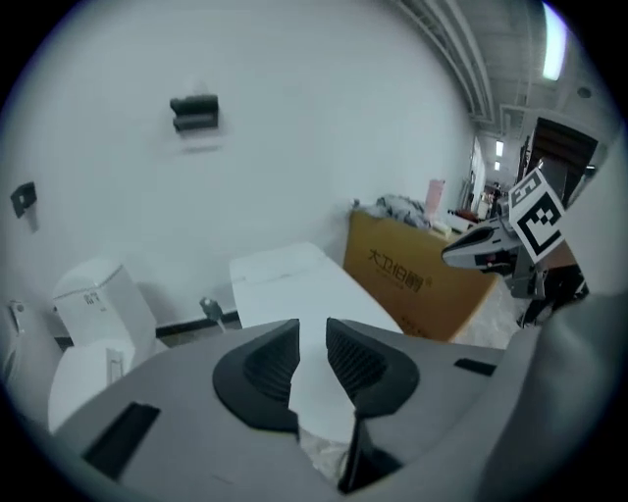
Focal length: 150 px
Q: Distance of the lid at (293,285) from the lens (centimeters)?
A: 48.4 cm
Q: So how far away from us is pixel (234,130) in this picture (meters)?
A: 0.472 m
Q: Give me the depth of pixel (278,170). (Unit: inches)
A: 25.0 in
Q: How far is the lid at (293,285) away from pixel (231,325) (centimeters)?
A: 70.4 cm
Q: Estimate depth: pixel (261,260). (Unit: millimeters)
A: 599 mm
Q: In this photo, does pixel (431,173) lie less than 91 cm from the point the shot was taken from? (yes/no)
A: No
